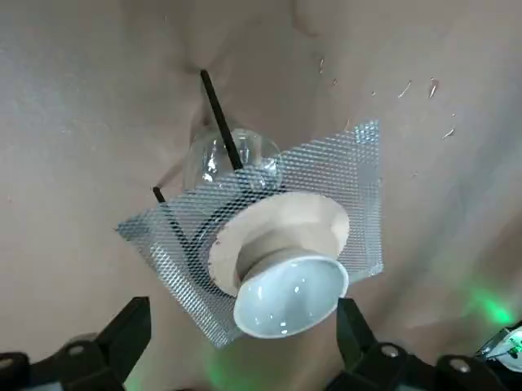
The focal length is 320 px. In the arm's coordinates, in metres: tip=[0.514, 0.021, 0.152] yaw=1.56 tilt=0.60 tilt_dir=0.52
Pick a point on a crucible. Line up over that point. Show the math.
Crucible: at (285, 297)
Spot straight below the gripper: (243, 296)
Gap right in the image ≈ 0.023 m
Gap up in the image ≈ -0.011 m
Image right, in the arm's axes = (cos(yaw), sin(yaw)) = (cos(1.56), sin(1.56)) = (0.011, 1.000)
Image up, in the arm's axes = (-sin(yaw), cos(yaw)) = (-1.000, 0.011)
Move = gap right × image right + gap up × image up = 0.023 × (0.011, 1.000) + (-0.011) × (-1.000, 0.011) = (0.011, 0.023) m
Goal = tip + move = (0.514, 0.021) + (0.011, 0.023) = (0.525, 0.044) m
Distance to move = √(0.011² + 0.023²) = 0.025 m
Lined up already (within 0.02 m)? 0.025 ≥ 0.02, so no
